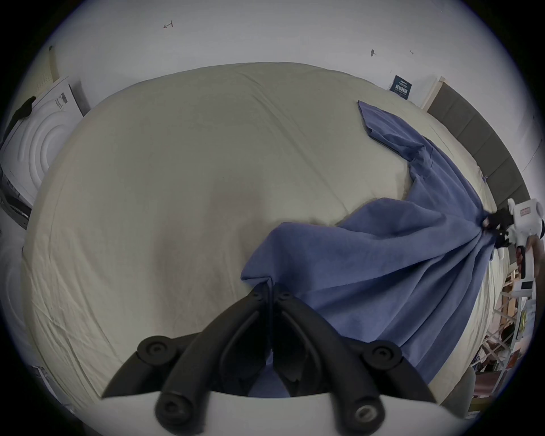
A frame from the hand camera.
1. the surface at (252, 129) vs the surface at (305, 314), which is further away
The surface at (252, 129).
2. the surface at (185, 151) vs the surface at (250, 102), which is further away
The surface at (250, 102).
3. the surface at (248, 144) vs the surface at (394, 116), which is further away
The surface at (394, 116).
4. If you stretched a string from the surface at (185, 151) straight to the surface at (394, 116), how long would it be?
Roughly 49.5 cm.
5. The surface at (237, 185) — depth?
Roughly 16.6 cm.
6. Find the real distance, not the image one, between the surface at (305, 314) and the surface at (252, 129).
Roughly 23.0 cm.
